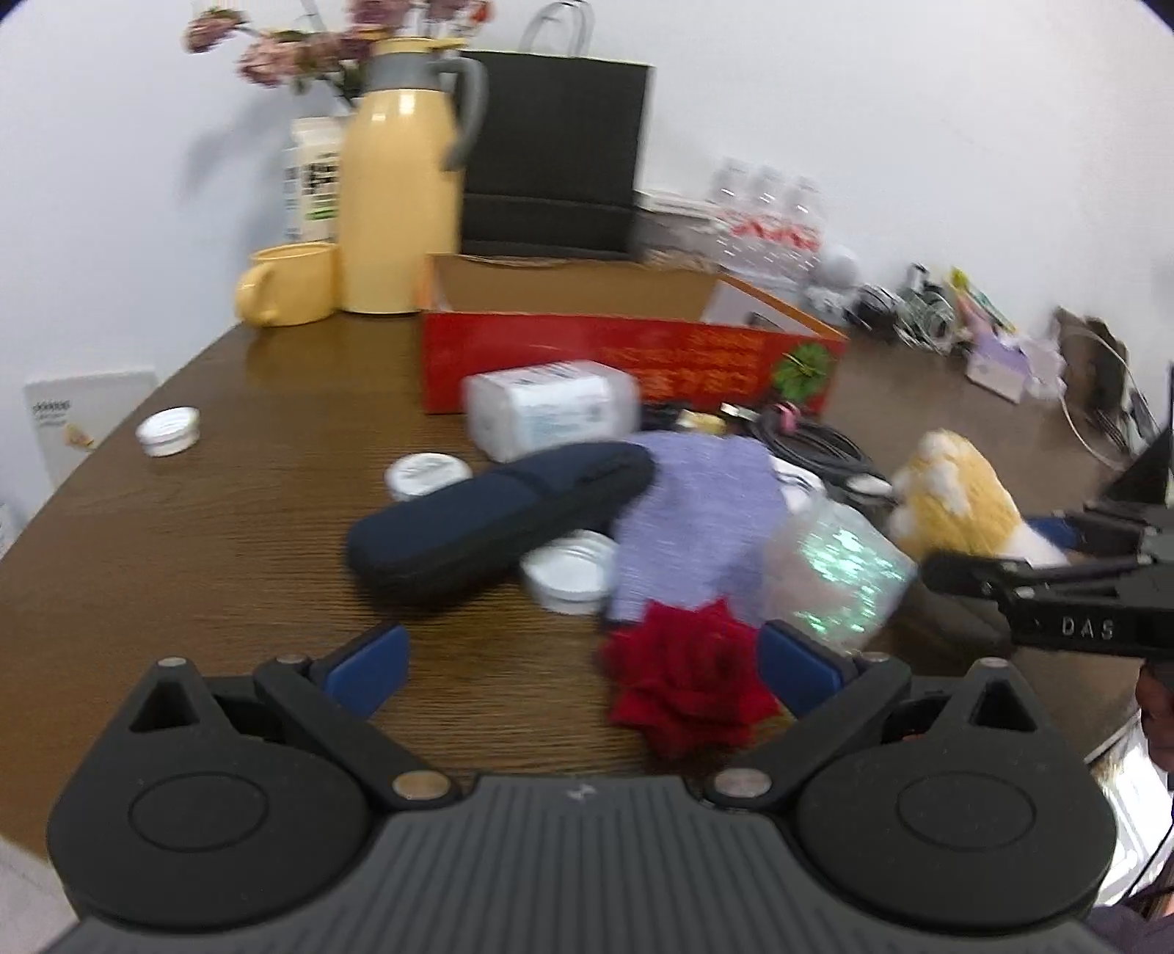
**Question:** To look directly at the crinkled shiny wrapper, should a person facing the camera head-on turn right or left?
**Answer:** Left.

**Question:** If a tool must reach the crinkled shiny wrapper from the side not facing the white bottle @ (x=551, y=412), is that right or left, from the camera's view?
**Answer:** Right.

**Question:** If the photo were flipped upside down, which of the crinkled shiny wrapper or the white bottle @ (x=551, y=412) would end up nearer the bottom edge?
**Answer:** The white bottle.

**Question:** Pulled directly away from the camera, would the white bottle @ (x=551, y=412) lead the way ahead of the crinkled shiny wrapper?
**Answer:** Yes.

